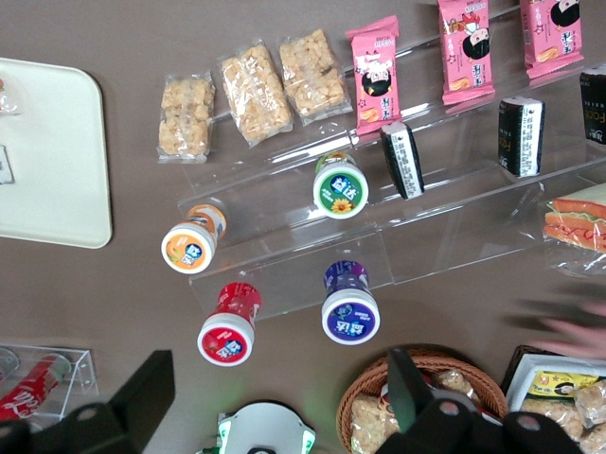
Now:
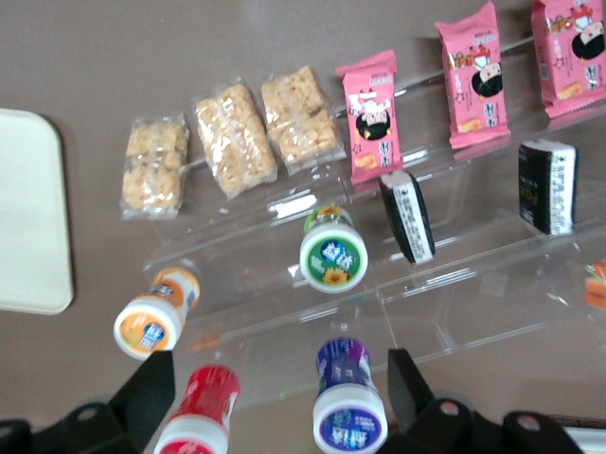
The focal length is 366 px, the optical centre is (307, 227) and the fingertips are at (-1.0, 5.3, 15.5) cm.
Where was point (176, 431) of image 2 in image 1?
[215, 323]
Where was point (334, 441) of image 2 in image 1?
[338, 332]
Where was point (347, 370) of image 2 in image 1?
[350, 280]
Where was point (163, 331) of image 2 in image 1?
[200, 250]
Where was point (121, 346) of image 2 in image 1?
[166, 262]
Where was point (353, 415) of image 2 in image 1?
[353, 311]
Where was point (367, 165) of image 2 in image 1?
[371, 117]
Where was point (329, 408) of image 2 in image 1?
[334, 304]
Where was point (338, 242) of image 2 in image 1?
[344, 177]
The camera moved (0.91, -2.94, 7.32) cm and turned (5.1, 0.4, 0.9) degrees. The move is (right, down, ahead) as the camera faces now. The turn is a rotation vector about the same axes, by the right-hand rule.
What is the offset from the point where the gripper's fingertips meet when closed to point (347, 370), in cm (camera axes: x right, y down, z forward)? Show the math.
Match in image 1: (350, 280)
Lens distortion: small
Without the rotation = (350, 280) rotated by (-5.1, -0.4, -0.9) degrees = (349, 313)
Disparity in y = 313 - 370 = -57 px
Pixels from centre = 313 - 227 = 86 px
Depth = (focal length * move down - pixels from centre * move ahead) / disparity = (366 * (-2.94) - 86 * 7.32) / (-57) = (-1076.04 - 629.52) / (-57) = -1705.56 / (-57) = 29.9 cm
Right of the camera = (x - centre x) * depth / focal length = (347 - 307) * 29.9 / 366 = 3.3 cm
Down from the camera = (y - centre y) * depth / focal length = (370 - 227) * 29.9 / 366 = 11.7 cm
Offset = (right, down, depth) - fingertips = (3.3, 11.7, 29.9) - (-1.0, 5.3, 15.5) = (4.3, 6.4, 14.4) cm
Between the fingers? no
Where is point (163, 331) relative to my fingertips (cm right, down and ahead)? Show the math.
Match in image 1: (200, 250)
Lens distortion: small
Without the rotation = (200, 250) rotated by (-5.1, -0.4, -0.9) degrees = (197, 285)
Disparity in y = 285 - 331 = -46 px
Pixels from centre = 285 - 227 = 58 px
Depth = (focal length * move down - pixels from centre * move ahead) / disparity = (366 * (-2.94) - 58 * 7.32) / (-46) = (-1076.04 - 424.56) / (-46) = -1500.6 / (-46) = 32.6 cm
Right of the camera = (x - centre x) * depth / focal length = (163 - 307) * 32.6 / 366 = -12.8 cm
Down from the camera = (y - centre y) * depth / focal length = (331 - 227) * 32.6 / 366 = 9.3 cm
Offset = (right, down, depth) - fingertips = (-12.8, 9.3, 32.6) - (-1.0, 5.3, 15.5) = (-11.8, 4.0, 17.1) cm
Between the fingers? no
